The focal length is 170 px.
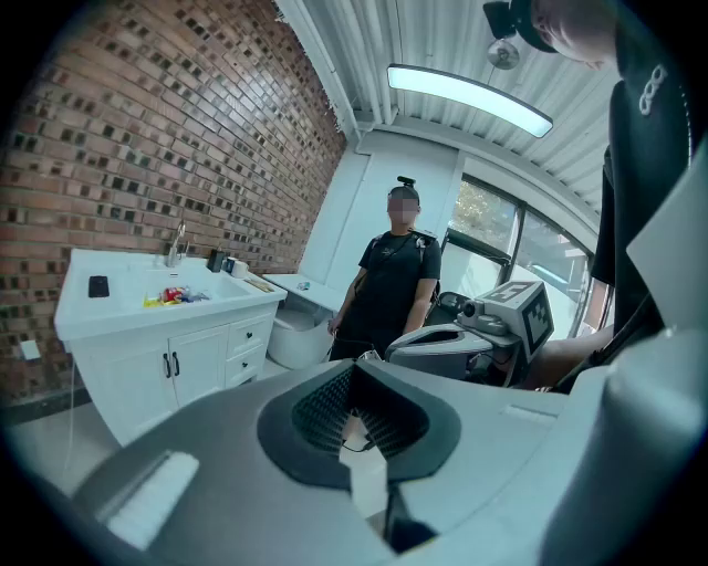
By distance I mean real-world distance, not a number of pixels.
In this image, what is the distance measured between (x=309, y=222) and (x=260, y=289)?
1.087 metres

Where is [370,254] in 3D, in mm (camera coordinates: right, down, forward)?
(95, -169, 1035)

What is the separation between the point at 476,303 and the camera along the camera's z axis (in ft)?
0.579

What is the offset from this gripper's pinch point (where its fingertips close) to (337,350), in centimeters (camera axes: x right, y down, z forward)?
(-11.5, 39.1, 91.4)

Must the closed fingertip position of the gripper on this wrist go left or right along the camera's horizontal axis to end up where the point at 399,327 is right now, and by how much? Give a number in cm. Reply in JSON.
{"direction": "right", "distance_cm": 22.1}

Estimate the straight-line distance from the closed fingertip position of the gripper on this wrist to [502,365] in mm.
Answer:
139

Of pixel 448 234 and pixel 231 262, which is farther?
pixel 448 234

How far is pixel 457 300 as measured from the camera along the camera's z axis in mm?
1178

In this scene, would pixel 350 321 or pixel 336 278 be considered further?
pixel 336 278

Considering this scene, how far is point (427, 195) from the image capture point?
61.10 inches

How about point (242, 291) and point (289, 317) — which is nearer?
point (242, 291)

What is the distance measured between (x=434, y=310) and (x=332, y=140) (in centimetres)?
193.8

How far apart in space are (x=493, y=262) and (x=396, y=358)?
227.9 centimetres

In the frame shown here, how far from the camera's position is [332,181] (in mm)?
1774

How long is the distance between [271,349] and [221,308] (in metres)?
0.974

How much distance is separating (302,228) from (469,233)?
194.5 cm

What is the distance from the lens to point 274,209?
1218 mm

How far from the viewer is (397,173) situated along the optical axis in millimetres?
1608

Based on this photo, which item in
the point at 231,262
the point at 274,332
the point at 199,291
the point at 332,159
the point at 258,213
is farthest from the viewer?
the point at 332,159

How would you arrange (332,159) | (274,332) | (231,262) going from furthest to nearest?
(332,159) > (274,332) > (231,262)

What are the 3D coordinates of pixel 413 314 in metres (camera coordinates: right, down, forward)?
(0.273, 0.154, 0.752)

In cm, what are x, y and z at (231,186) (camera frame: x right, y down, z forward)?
(-74.0, -57.6, 79.6)

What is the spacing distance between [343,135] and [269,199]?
1251 mm

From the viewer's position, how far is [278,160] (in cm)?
101.5

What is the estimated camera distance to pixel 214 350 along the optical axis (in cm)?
60.2

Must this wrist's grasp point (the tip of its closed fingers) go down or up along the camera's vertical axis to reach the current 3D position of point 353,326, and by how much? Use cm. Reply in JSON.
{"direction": "down", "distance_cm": 20.0}

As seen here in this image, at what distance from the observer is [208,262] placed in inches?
32.30
